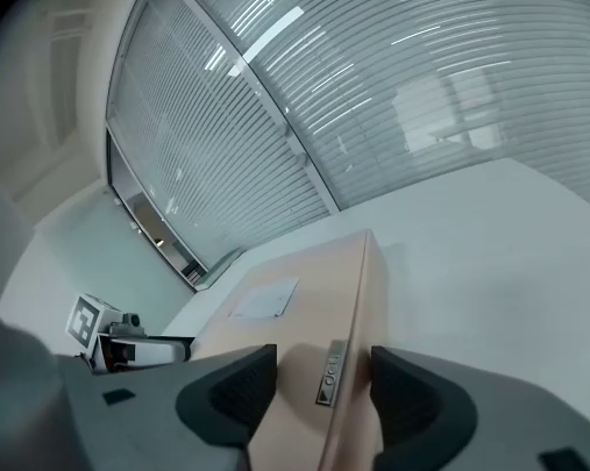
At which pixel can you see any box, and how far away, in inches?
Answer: (308, 297), 4.9 inches
